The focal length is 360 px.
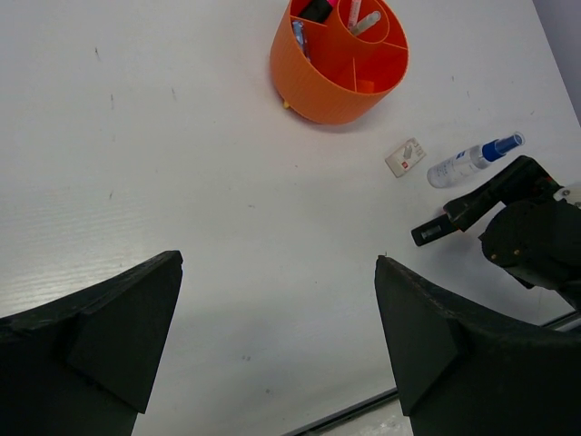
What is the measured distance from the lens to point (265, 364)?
367 mm

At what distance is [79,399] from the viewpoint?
0.08m

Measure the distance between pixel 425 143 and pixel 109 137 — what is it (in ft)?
1.34

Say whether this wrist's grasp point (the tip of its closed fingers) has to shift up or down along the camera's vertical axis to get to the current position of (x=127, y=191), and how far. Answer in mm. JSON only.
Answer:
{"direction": "up", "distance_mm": 47}

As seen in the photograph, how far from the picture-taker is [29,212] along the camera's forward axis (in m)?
0.32

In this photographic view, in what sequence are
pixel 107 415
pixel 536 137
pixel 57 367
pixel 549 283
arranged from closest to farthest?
pixel 57 367 → pixel 107 415 → pixel 549 283 → pixel 536 137

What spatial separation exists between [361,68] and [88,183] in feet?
1.10

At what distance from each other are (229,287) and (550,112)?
0.66 metres

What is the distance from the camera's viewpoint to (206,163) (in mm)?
392

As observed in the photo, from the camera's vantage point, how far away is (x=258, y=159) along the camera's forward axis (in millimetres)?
415

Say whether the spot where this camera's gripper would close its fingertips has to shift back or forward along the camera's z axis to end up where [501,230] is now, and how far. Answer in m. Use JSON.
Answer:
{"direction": "forward", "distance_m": 0.142}

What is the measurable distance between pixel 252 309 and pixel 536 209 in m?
0.27

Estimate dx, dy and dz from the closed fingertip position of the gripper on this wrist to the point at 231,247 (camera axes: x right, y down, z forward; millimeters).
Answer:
(-57, 11, 232)

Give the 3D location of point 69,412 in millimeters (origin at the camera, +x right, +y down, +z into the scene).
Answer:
(-48, 41, 76)

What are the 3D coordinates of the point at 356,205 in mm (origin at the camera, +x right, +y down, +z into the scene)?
(82, -19, 448)

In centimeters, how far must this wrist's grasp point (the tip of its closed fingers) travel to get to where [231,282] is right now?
23.6

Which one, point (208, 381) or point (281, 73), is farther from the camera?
point (281, 73)

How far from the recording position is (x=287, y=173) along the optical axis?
424mm

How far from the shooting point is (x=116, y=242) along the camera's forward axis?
0.34 meters

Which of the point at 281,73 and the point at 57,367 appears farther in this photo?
the point at 281,73

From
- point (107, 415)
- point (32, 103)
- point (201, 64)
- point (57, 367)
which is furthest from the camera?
point (201, 64)

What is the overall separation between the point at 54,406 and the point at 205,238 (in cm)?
30.6

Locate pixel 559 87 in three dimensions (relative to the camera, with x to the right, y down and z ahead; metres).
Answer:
(0.509, -0.252, 0.666)

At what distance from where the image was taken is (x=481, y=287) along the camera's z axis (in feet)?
1.61

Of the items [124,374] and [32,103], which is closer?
[124,374]

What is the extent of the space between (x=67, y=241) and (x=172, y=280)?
24.9cm

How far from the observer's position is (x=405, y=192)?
481mm
